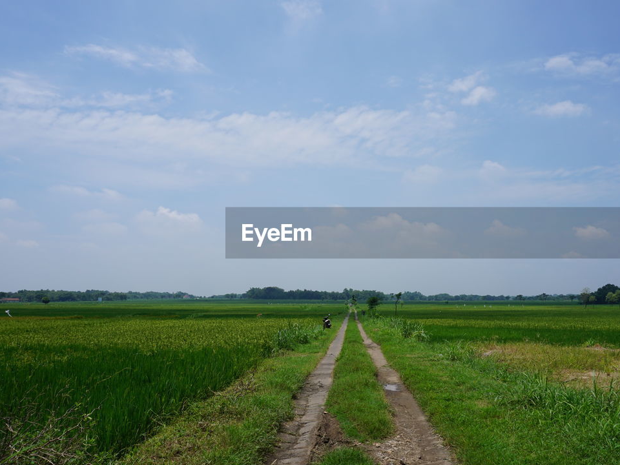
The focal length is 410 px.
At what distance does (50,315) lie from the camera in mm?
70048

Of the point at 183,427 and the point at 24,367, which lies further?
the point at 24,367

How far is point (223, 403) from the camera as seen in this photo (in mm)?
9173

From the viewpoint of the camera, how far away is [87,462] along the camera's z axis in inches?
233

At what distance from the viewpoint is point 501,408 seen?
8741mm

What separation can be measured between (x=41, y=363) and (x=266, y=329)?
16.5m

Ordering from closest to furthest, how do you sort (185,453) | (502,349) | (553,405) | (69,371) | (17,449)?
1. (17,449)
2. (185,453)
3. (553,405)
4. (69,371)
5. (502,349)

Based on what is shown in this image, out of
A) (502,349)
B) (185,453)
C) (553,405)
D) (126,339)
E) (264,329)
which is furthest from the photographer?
(264,329)

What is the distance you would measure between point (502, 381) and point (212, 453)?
8379 millimetres

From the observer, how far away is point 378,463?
20.9 ft

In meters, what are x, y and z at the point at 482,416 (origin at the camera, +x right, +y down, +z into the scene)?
(3.59, 3.84, 8.22)

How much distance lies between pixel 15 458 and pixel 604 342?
2899cm

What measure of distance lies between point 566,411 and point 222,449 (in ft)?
22.2

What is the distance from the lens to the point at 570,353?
57.7ft

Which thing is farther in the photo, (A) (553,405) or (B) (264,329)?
(B) (264,329)

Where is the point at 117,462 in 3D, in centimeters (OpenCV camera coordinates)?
(-271, 328, 615)

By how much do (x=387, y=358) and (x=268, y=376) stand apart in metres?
7.28

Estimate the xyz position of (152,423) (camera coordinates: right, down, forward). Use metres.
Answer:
(-2.92, 3.60, 8.07)

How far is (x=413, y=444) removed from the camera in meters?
7.19

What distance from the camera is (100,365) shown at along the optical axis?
43.7 ft

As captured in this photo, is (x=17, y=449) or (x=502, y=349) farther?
(x=502, y=349)

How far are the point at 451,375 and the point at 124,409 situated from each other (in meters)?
9.11

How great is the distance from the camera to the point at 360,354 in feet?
61.3
